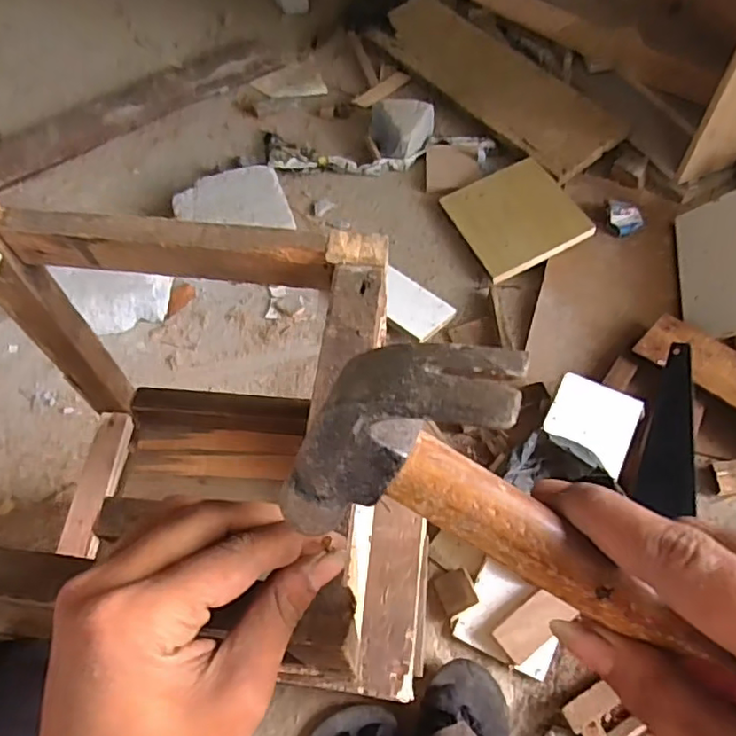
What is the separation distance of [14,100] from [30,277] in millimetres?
1287

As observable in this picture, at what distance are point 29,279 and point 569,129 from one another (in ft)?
3.658

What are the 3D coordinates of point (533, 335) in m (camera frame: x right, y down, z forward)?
(0.272, -0.052, 0.975)

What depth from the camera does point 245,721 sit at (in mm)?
190

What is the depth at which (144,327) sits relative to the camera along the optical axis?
101.9 centimetres

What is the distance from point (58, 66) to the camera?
1462 mm

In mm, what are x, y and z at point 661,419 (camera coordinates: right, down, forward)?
(408, 72, 813)

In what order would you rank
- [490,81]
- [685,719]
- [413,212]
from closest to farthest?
[685,719] < [413,212] < [490,81]

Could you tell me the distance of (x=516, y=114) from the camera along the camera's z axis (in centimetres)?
126.2

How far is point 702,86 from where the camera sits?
1155 mm

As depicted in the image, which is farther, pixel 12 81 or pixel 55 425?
pixel 12 81

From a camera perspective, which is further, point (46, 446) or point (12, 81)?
point (12, 81)

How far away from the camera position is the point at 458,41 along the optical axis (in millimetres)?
1397

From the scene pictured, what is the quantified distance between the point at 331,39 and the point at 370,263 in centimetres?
136.3

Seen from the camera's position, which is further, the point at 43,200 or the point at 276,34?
the point at 276,34

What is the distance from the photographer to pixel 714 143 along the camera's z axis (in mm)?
1100

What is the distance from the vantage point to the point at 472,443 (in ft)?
2.890

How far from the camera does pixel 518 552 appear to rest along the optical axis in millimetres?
167

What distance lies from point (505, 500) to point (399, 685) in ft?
1.406

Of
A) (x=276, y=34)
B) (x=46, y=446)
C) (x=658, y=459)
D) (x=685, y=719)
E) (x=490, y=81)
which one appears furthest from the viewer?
(x=276, y=34)

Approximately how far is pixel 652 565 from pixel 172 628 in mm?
142

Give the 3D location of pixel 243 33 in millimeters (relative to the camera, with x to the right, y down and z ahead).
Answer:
(-304, -815, 1518)

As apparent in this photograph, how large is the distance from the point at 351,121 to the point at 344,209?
0.827ft
